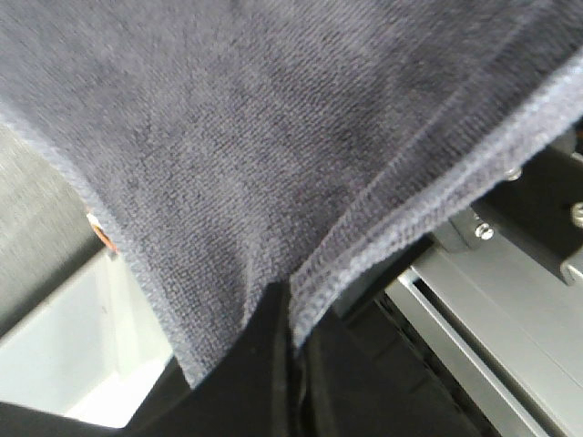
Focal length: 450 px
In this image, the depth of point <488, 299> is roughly 0.289 m.
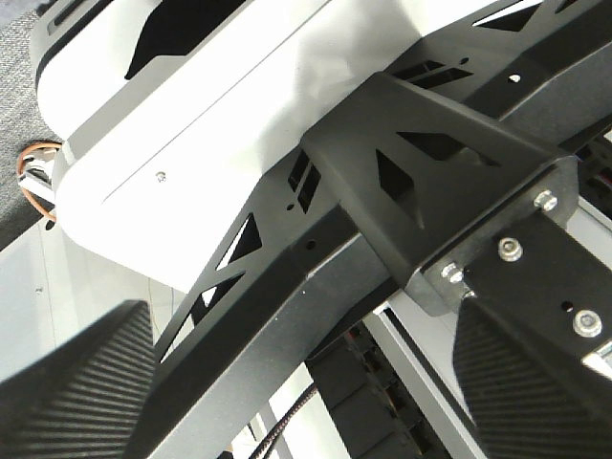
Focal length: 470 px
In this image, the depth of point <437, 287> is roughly 0.212 m.
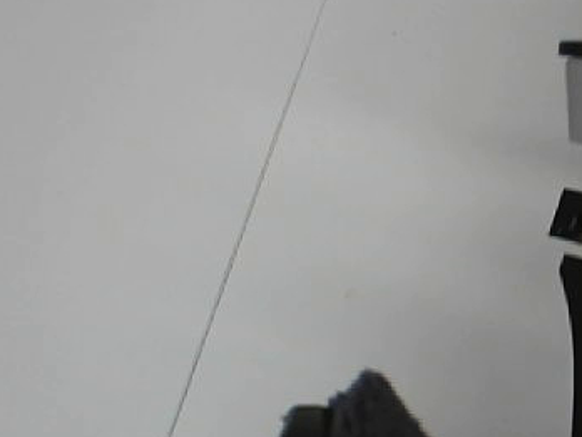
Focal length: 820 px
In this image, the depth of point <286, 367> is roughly 0.659 m.
